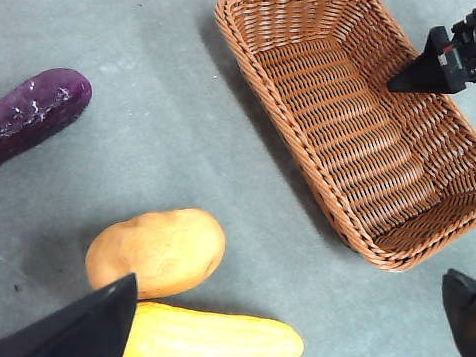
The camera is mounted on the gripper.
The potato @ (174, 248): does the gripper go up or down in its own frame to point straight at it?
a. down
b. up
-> a
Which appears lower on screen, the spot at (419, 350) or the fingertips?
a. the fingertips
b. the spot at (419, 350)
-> b
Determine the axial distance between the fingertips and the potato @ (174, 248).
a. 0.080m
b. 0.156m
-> b
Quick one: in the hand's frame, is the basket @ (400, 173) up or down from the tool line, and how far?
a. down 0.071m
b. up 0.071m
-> a
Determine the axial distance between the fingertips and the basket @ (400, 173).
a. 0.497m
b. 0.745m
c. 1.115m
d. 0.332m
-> d
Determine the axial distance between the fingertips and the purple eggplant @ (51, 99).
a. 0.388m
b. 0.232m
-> b
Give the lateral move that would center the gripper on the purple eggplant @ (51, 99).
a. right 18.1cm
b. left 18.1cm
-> b
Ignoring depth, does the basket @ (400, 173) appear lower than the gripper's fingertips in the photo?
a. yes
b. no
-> b
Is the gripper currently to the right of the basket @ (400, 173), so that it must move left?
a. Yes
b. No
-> b
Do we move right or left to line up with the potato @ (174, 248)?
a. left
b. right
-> a
